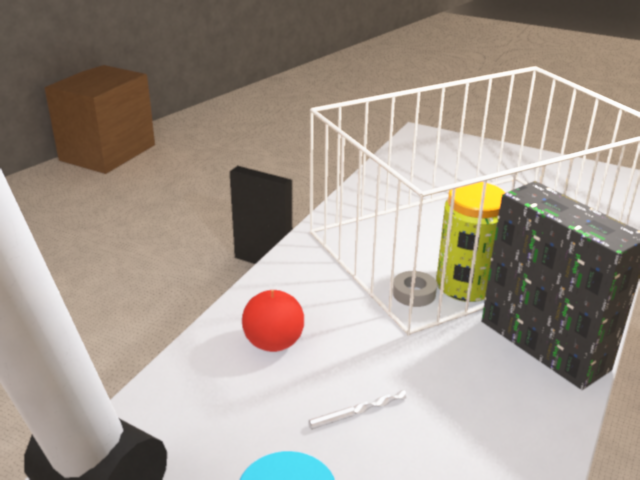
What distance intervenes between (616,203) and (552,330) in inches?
18.84

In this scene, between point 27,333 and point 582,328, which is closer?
point 27,333

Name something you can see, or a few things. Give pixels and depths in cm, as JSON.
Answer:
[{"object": "jar", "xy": [467, 241], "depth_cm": 97.1}]

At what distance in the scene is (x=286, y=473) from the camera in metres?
0.59

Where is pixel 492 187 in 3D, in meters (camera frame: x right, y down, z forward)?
(0.233, -0.071, 0.996)

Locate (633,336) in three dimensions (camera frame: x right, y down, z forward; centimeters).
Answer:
(93.5, 28.8, 220.4)

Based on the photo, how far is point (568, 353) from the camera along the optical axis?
34.65 inches

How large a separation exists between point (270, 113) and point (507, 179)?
241.7cm

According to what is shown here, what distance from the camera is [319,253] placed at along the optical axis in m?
1.13

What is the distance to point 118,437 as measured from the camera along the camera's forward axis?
24.60 inches

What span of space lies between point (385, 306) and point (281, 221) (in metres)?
1.37

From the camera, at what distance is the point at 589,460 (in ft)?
2.60

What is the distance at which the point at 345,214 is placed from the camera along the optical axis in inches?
48.41

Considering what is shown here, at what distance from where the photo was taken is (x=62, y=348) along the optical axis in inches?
20.93

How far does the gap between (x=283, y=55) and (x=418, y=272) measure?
3224 mm

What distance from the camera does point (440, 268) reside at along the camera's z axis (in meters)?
1.03

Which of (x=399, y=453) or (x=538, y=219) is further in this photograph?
(x=538, y=219)

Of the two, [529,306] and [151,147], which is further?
[151,147]
